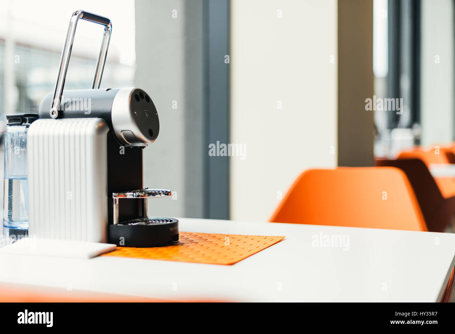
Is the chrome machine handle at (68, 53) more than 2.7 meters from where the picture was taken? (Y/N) N
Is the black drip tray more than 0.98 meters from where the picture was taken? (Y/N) Y
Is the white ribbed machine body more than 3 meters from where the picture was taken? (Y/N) N
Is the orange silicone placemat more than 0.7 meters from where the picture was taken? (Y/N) Y
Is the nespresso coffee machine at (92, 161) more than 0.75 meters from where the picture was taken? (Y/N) Y
